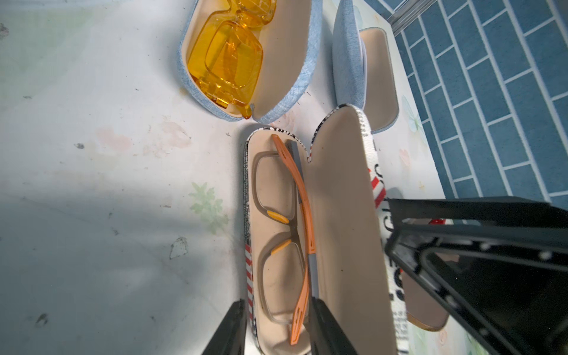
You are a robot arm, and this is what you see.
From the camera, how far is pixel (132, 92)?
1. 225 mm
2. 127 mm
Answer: 2
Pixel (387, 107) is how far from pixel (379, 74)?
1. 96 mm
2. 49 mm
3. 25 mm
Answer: 2
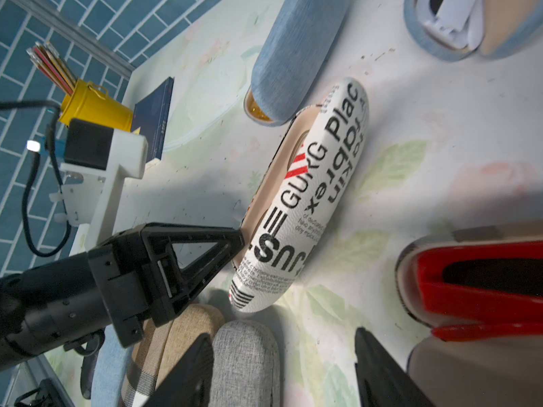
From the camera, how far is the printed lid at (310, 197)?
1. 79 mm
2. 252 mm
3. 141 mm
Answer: 3
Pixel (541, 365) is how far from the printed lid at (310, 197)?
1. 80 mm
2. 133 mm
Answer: 2
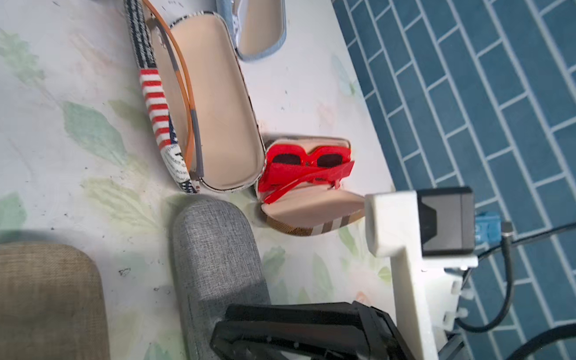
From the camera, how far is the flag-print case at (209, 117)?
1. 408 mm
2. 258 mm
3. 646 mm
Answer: 2
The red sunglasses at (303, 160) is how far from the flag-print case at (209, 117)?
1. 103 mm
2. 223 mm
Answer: 1
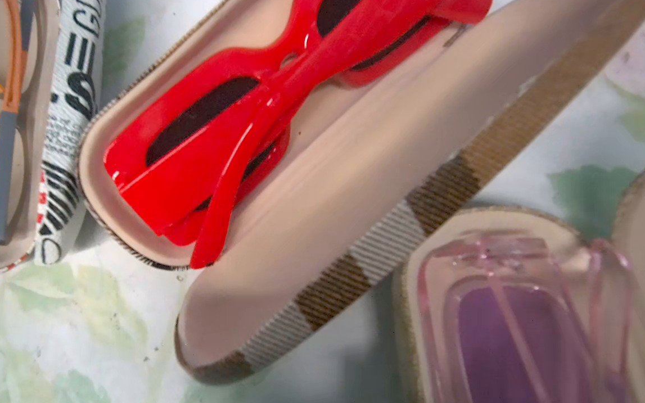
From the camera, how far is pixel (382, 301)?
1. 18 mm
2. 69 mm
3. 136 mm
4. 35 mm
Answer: 3
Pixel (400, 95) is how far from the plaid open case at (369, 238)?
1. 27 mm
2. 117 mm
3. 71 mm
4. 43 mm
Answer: 3
